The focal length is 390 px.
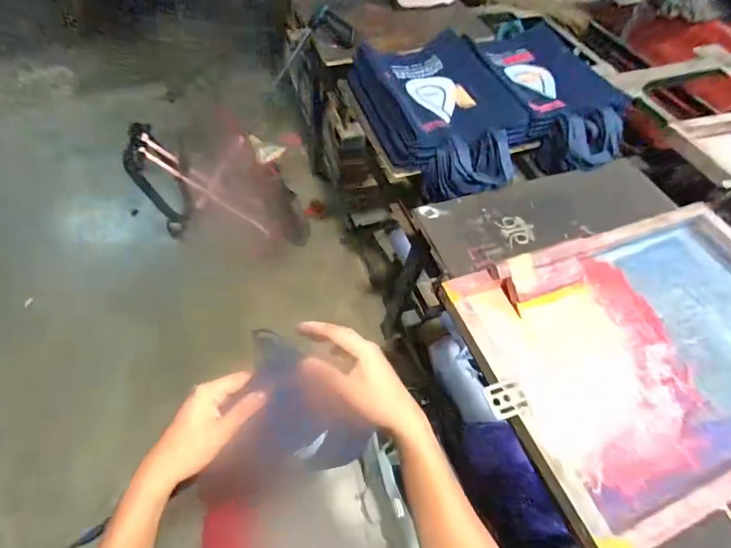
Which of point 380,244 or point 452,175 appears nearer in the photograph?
point 452,175

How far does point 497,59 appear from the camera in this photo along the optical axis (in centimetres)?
121.5

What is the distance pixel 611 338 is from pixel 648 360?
0.078m

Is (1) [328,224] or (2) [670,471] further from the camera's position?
(1) [328,224]

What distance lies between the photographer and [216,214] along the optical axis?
1.853 meters

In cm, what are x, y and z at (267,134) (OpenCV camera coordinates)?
(-55.4, -78.4, 215.4)

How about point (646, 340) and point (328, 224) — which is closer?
point (646, 340)

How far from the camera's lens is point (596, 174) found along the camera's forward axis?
103.8 centimetres

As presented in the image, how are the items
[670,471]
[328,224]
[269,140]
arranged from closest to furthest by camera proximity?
[670,471] < [328,224] < [269,140]

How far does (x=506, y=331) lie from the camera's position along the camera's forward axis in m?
0.708

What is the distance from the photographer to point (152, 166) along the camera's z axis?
1.496 m

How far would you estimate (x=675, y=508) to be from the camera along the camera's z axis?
618mm

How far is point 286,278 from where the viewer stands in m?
1.967

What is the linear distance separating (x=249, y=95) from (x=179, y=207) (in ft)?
2.397

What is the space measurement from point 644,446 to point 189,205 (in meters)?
1.748

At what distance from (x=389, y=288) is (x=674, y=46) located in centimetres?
194.7

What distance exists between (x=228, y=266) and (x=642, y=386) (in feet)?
5.657

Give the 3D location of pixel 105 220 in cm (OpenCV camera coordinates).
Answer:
(-126.1, -25.8, 180.5)

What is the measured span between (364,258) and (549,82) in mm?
969

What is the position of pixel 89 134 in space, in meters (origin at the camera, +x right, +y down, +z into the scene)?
(-1.365, -0.692, 1.828)

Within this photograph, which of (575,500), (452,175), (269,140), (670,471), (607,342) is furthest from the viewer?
(269,140)

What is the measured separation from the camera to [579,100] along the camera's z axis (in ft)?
4.442

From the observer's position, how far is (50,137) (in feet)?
5.338
